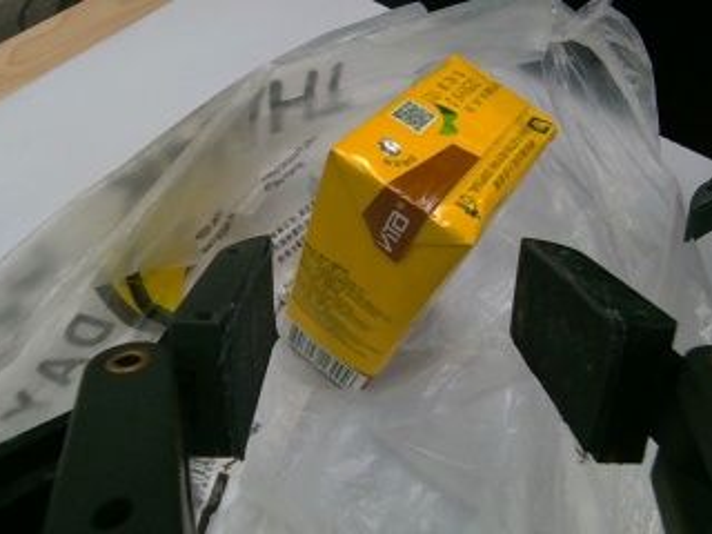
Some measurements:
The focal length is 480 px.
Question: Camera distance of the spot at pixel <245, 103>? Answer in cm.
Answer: Approximately 18.3 centimetres.

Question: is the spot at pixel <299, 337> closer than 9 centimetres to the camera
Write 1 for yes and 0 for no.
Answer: 0

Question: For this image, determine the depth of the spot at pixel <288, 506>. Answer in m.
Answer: The camera is 0.166 metres from the spot at pixel <288, 506>.

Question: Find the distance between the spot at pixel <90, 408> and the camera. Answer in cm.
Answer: It's about 6.0 centimetres away.

